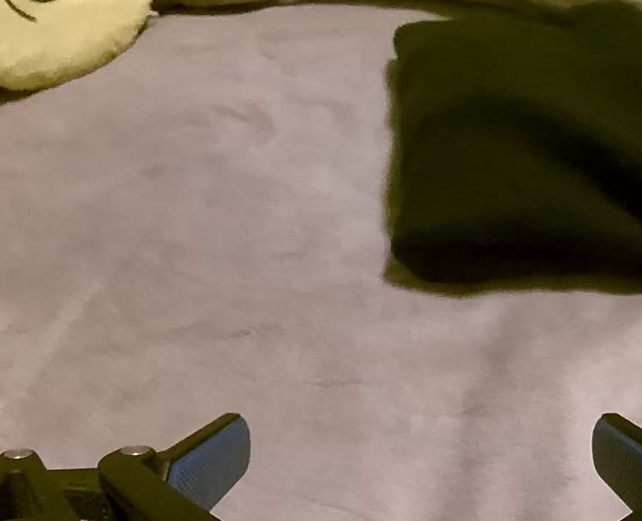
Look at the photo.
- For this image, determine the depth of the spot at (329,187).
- 37.9 centimetres
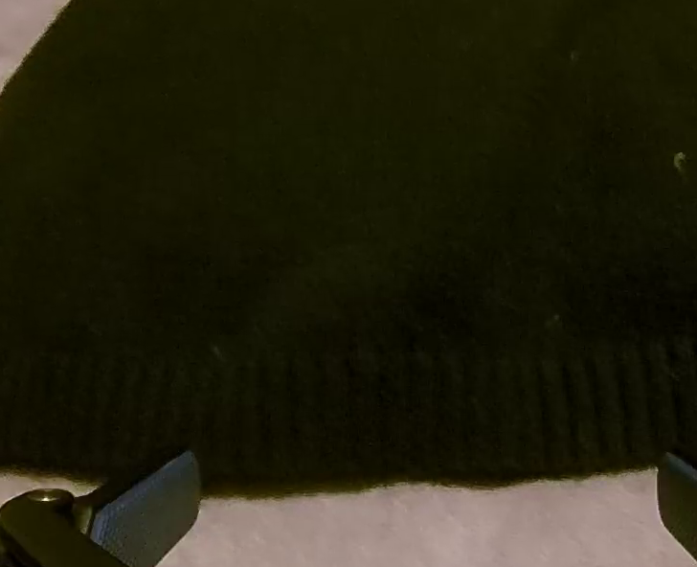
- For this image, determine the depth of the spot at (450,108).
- 24.2 centimetres
